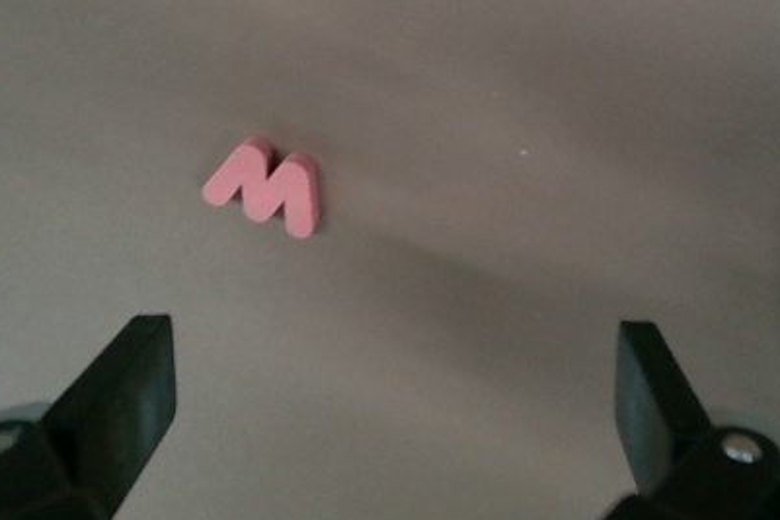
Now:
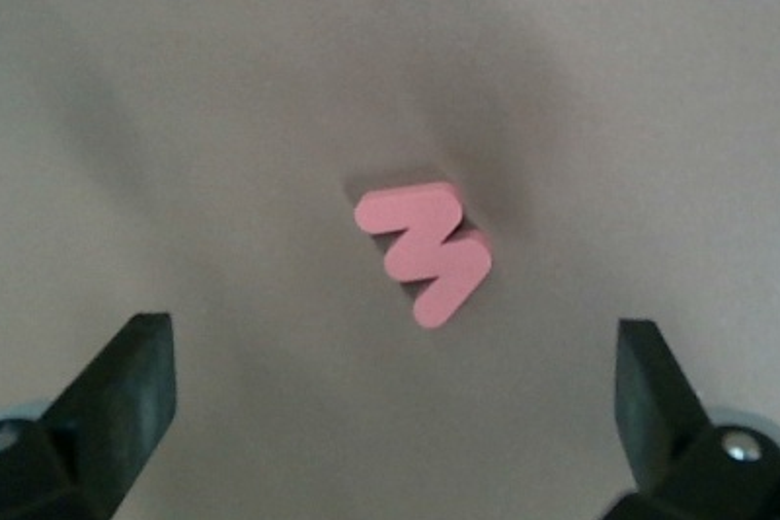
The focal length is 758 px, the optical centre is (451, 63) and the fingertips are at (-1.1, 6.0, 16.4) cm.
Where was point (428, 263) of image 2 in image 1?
[272, 196]
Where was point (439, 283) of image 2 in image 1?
[288, 204]
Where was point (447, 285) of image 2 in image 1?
[293, 202]
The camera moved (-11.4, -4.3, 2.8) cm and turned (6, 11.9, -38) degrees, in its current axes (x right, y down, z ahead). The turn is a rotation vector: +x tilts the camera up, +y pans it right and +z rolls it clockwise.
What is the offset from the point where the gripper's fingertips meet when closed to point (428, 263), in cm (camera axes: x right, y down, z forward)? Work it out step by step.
In image 1: (272, 196)
Lens distortion: small
Corrected for the turn = (272, 196) rotated by (-6, -11.9, 38) degrees = (25, 81)
Disparity in x = 25 - 428 = -403 px
Pixels from centre = 25 - 451 = -426 px
Depth = (focal length · move right - pixels from centre · move ahead) / disparity = (758 · (-11.4) - (-426) · 2.8) / (-403) = (-8641.2 - (-1192.8)) / (-403) = -7448.4 / (-403) = 18.5 cm
Right of the camera = (x - centre x) · depth / focal length = (428 - 451) · 18.5 / 758 = -0.6 cm
Down from the camera = (y - centre y) · depth / focal length = (263 - 63) · 18.5 / 758 = 4.9 cm
Offset = (right, down, depth) - fingertips = (-0.6, 4.9, 18.5) - (-1.1, 6.0, 16.4) = (0.5, -1.1, 2.1) cm
Between the fingers? no
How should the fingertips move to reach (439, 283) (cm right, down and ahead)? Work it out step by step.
In image 1: (288, 204)
Lens distortion: small
Corrected for the turn = (288, 204) rotated by (-6, -11.9, 38) degrees = (34, 98)
Disparity in x = 34 - 439 = -405 px
Pixels from centre = 34 - 451 = -417 px
Depth = (focal length · move right - pixels from centre · move ahead) / disparity = (758 · (-11.4) - (-417) · 2.8) / (-405) = (-8641.2 - (-1167.6)) / (-405) = -7473.6 / (-405) = 18.5 cm
Right of the camera = (x - centre x) · depth / focal length = (439 - 451) · 18.5 / 758 = -0.3 cm
Down from the camera = (y - centre y) · depth / focal length = (283 - 63) · 18.5 / 758 = 5.4 cm
Offset = (right, down, depth) - fingertips = (-0.3, 5.4, 18.5) - (-1.1, 6.0, 16.4) = (0.8, -0.6, 2.1) cm
Between the fingers? no
